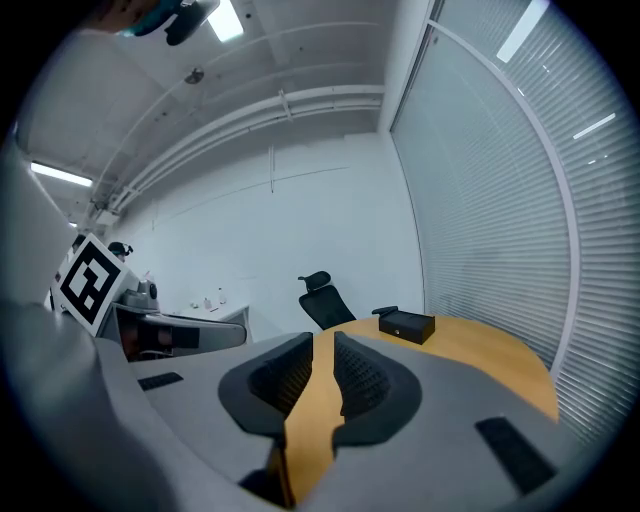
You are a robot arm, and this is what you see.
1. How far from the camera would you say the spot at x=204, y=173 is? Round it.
1.9 m
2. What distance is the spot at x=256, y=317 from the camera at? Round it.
1.8 m
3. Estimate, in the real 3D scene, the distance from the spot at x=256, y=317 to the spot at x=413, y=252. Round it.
2.0 m
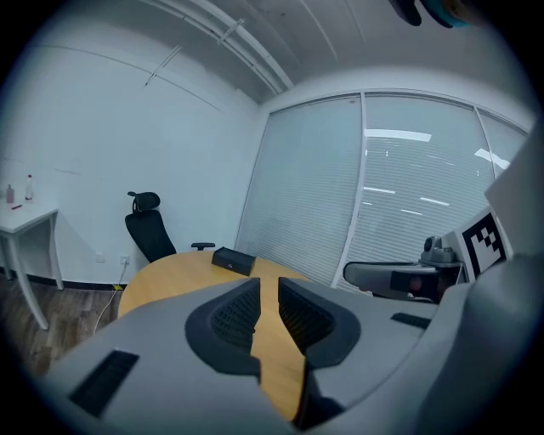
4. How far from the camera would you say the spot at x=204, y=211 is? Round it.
1.5 m
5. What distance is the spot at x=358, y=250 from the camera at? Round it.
0.8 m
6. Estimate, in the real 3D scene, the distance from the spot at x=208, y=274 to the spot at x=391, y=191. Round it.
1.3 m
